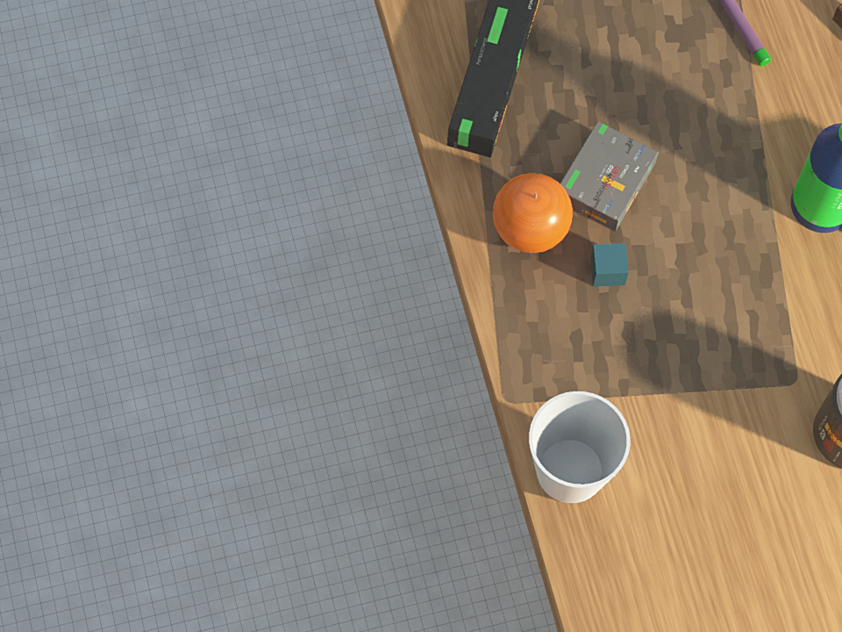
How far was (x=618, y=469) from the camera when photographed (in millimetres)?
1888

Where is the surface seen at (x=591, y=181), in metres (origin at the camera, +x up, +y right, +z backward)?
(0.132, 0.167, -2.066)

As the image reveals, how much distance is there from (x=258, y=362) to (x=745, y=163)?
82.6cm

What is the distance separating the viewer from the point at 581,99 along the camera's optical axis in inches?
83.81

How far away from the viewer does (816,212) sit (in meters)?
2.046

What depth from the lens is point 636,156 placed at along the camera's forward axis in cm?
207.7

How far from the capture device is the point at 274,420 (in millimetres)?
2674

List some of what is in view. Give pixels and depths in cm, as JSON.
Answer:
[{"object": "box", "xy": [608, 175], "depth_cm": 206.9}, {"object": "cup", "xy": [577, 445], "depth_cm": 198.9}]

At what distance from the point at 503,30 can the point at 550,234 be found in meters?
0.232

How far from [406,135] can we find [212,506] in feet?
1.871

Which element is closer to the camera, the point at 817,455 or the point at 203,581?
the point at 817,455

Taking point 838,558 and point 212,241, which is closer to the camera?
point 838,558

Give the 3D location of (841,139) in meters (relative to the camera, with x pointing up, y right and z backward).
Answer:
(0.162, 0.387, -1.945)

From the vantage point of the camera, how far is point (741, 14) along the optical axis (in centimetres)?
215.4

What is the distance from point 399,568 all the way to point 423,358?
27.8 centimetres

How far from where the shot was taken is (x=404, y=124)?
2834 millimetres

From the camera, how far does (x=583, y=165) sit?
2072 millimetres

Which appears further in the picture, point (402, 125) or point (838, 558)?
point (402, 125)
